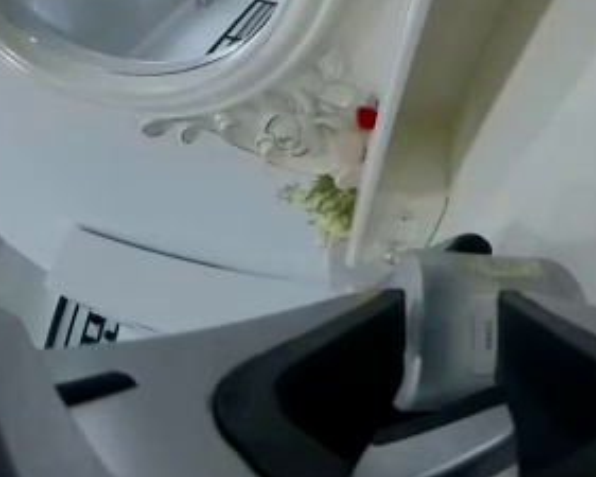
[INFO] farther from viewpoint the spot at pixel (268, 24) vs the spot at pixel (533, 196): The spot at pixel (268, 24).
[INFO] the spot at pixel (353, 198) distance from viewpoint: 50.6 cm.
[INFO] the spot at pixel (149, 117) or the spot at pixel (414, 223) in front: The spot at pixel (414, 223).
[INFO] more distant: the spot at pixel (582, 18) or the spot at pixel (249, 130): The spot at pixel (249, 130).
